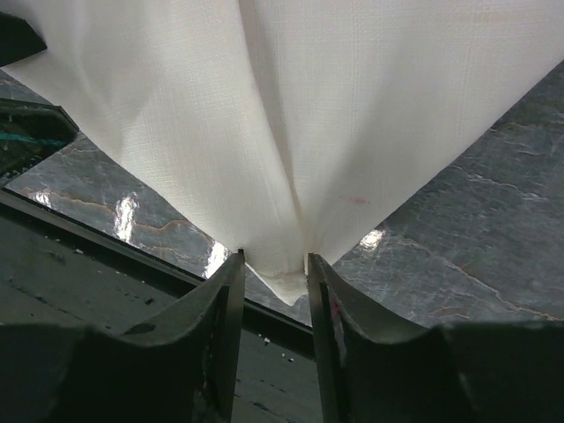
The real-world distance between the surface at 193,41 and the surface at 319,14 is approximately 51 millimetres.
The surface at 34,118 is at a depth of 110 millimetres.
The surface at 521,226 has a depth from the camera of 139 millimetres.
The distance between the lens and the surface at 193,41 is 137 millimetres.
